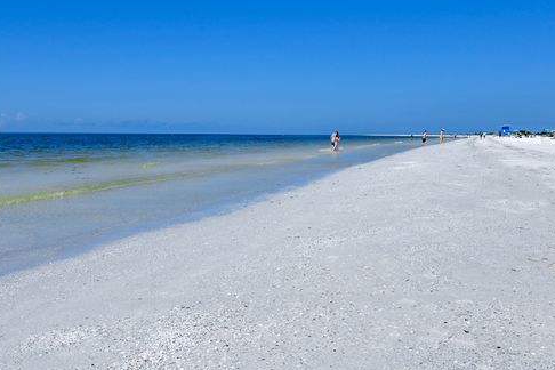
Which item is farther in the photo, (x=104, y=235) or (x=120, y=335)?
(x=104, y=235)

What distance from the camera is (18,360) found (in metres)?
4.93

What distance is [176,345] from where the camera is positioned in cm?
525

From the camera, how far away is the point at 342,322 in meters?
5.93

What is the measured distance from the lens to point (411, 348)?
525cm

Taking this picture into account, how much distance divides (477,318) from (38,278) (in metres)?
5.89

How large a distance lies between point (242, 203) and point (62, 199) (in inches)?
243

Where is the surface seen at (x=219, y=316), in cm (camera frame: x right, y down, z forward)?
(-65, 142, 609)

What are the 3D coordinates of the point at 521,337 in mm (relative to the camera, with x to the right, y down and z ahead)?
(2286, 1421, 5587)

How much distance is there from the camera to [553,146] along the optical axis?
6230 centimetres

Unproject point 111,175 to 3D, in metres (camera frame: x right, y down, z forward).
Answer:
(-8.70, -0.52, 28.01)

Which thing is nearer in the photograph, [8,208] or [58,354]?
[58,354]

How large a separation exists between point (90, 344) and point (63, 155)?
1932 inches

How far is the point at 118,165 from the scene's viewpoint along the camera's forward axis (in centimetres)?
3711

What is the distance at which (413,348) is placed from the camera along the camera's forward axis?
5.25 m

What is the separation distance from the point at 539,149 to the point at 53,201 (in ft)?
170

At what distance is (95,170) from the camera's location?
31197 mm

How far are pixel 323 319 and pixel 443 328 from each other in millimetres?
1187

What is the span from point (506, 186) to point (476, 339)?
15.0 metres

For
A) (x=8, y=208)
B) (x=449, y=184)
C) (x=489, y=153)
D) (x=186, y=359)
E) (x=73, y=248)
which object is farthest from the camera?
(x=489, y=153)

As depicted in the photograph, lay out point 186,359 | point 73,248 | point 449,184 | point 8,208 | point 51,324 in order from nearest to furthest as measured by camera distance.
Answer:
1. point 186,359
2. point 51,324
3. point 73,248
4. point 8,208
5. point 449,184

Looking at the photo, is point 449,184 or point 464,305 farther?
point 449,184

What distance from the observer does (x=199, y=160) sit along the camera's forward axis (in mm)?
45367
